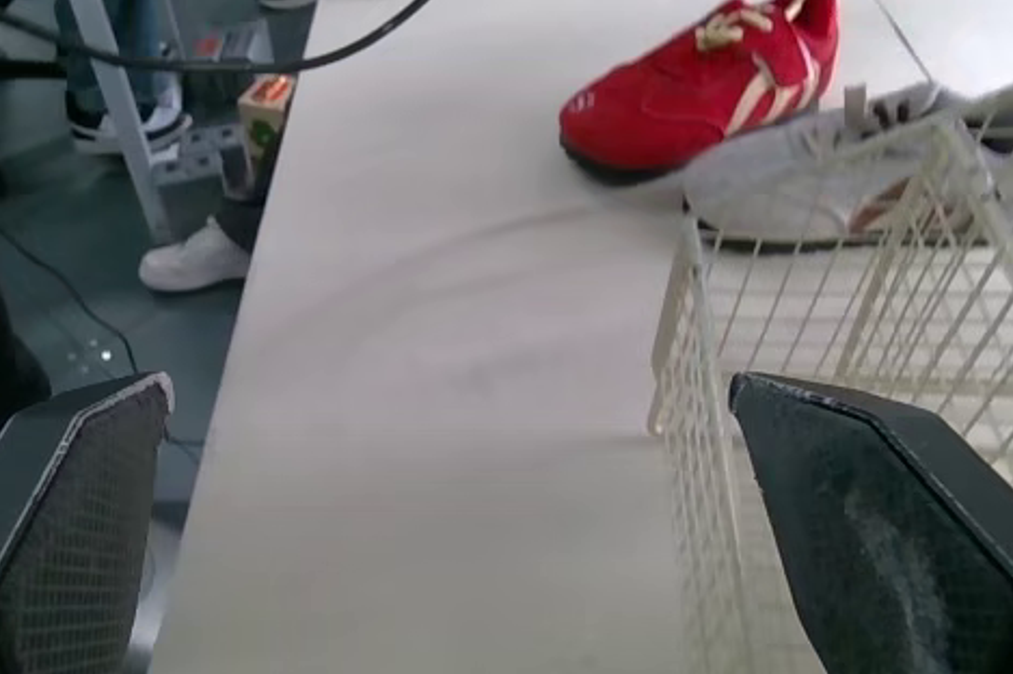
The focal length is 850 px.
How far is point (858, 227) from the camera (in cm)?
37.8
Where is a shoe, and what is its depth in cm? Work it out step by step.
Location: (752, 65)
Opposite edges: (563, 148), (837, 24)
Size in the image = sqrt((837 - 563)^2 + (148 - 24)^2) = 301 px
Actual size: about 15.3 cm
Depth = focal length * actual size / size in the image = 850 * 15.3 / 301 = 43.2 cm
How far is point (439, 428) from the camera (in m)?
0.350
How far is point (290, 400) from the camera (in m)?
0.367
